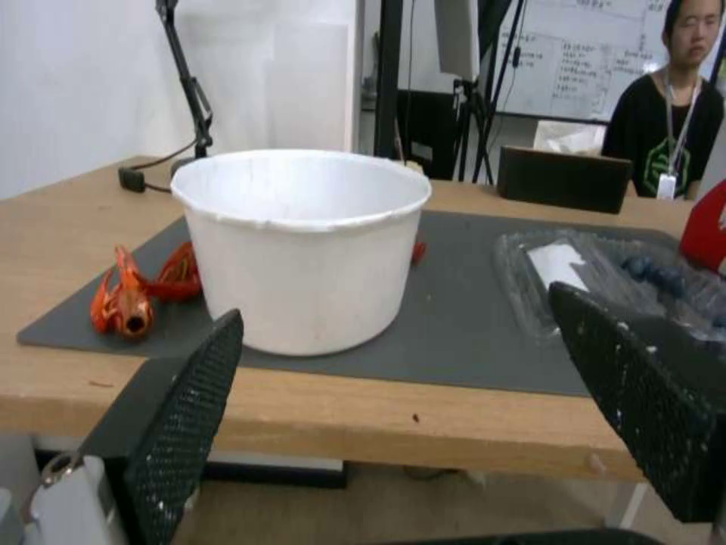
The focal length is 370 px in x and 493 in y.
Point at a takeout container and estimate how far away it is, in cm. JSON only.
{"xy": [303, 235], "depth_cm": 23.8}
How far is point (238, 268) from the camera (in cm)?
25.7
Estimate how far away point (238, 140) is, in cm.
83.1
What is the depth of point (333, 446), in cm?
24.1
